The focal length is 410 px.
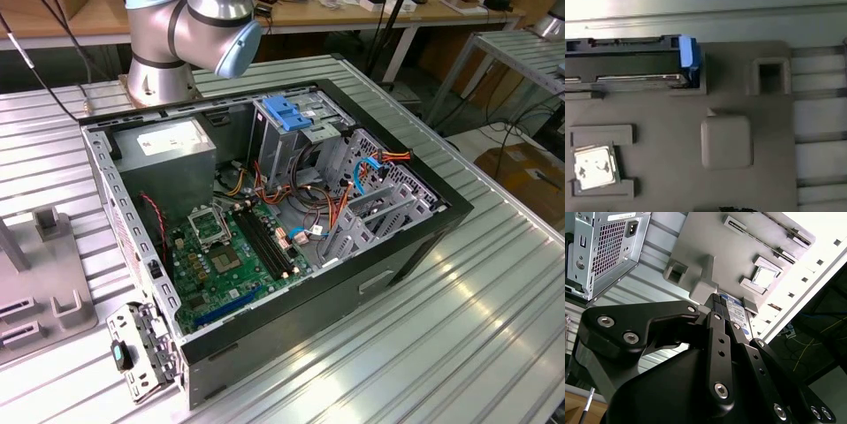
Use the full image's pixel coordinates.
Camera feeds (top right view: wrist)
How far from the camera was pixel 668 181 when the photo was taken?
0.367 meters

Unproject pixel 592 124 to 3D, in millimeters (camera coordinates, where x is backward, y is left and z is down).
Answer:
(-363, 100, 16)

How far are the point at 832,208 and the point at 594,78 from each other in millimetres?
259

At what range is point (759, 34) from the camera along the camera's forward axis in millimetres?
369

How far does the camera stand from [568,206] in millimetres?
365

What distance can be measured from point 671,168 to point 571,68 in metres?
0.173

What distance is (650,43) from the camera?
8.55 inches

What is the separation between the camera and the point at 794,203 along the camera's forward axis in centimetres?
36.9

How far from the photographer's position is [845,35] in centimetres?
37.0

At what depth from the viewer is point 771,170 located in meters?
0.368

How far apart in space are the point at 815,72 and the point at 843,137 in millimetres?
65

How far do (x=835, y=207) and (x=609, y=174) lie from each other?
205 mm

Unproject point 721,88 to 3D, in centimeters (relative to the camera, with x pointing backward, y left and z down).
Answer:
(-36.5, -1.4, -1.6)

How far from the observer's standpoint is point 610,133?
35.5 cm

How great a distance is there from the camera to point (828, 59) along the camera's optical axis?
371 mm

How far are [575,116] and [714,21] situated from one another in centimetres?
15.2

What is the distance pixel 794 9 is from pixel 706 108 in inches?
4.82

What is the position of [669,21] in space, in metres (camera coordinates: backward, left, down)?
(-0.369, 0.033, -0.079)
